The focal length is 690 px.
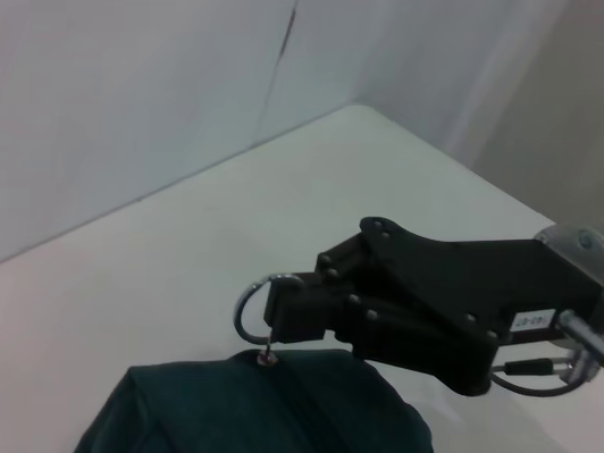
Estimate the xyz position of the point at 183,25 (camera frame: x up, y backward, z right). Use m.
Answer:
(0.139, -0.485, -0.082)

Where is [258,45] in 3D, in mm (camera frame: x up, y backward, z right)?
(151, -581, -36)

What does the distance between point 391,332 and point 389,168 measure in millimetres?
529

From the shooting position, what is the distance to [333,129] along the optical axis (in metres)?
0.78

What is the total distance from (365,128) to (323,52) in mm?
142

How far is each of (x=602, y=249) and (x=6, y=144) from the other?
1.099ft

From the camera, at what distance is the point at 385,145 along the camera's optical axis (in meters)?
0.79

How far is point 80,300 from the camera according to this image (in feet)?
1.60

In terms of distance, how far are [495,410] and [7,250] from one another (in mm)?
378

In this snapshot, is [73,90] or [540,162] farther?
[540,162]

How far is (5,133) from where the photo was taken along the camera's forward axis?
0.41 metres

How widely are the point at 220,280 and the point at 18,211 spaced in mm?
156

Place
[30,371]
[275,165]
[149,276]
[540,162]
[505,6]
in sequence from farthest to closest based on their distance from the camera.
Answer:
1. [540,162]
2. [505,6]
3. [275,165]
4. [149,276]
5. [30,371]

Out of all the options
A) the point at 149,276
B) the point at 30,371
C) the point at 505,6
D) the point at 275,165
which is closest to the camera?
the point at 30,371

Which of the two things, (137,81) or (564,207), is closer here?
(137,81)

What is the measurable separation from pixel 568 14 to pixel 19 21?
138.4cm

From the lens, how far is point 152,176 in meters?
0.57

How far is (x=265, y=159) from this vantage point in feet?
2.26

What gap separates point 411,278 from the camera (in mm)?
256

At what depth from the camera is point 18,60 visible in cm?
38.9

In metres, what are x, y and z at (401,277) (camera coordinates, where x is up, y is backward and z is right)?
(-0.019, -0.255, 0.037)

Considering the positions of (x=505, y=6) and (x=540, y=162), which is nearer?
(x=505, y=6)

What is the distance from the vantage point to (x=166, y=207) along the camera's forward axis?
1.924ft
